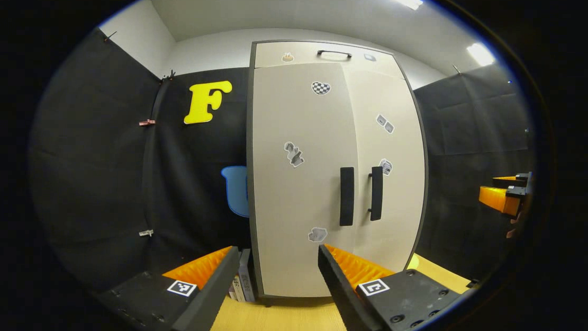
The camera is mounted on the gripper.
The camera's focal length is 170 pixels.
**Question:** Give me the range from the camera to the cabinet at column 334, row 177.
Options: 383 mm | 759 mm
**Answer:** 383 mm

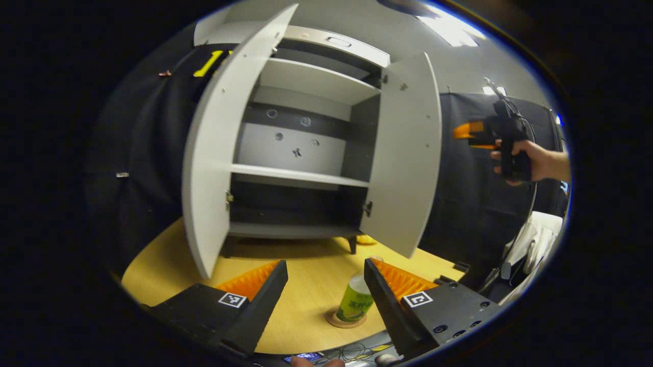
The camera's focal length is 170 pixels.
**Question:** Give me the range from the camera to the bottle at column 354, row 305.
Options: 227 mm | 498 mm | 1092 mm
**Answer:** 227 mm

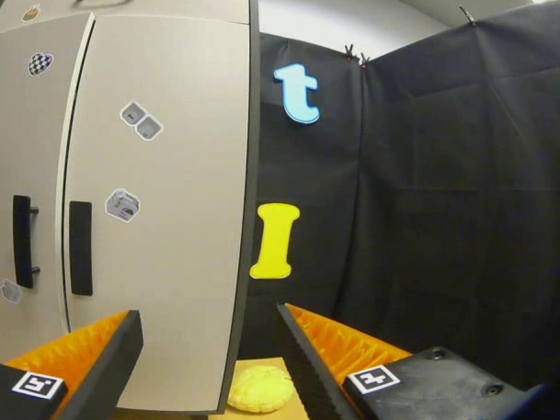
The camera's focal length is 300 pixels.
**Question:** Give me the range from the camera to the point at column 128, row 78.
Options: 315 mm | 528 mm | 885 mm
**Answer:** 315 mm

